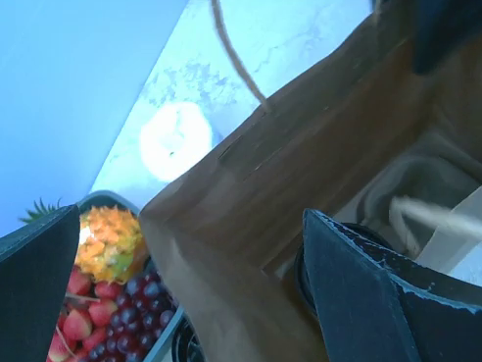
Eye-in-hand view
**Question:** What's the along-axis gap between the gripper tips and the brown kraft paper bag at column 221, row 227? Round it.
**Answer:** Approximately 9 cm.

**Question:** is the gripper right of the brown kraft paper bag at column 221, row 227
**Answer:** Nope.

